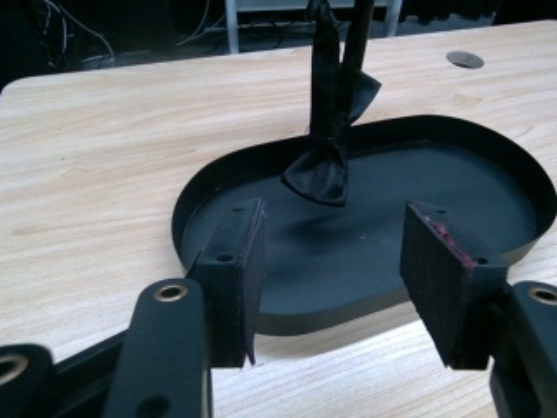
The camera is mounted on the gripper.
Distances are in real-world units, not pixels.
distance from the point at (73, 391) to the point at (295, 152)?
Straight-line distance, the point at (73, 391) to the point at (295, 152): 27.5 centimeters.
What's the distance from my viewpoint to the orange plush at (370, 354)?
The camera can't see the orange plush from here.
